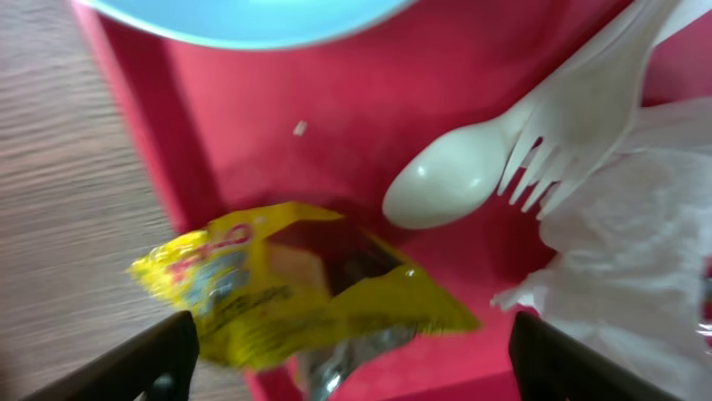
Operator: Looking at the image, how far left or right of the fingertips is the yellow wrapper? Tell me briefly.
Robot: 0.7 inches to the left or so.
Operator: Looking at the image, how far left or right of the fingertips is the light blue plate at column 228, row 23? Tell me briefly.
Robot: 1.1 inches to the left or so.
Operator: Is the light blue plate higher or lower than the gripper's aim point in the wrist camera, and by what distance? Answer in a sentence.
Robot: The light blue plate is 2.9 inches up.
Operator: In the camera's picture, would you move the gripper up or down to point at the yellow wrapper? Answer in a sentence.
Robot: Head up to aim at the yellow wrapper.
Operator: The yellow wrapper — how far ahead of the fingertips along the approach axis? Tell me briefly.
Robot: Estimated 0.2 inches.
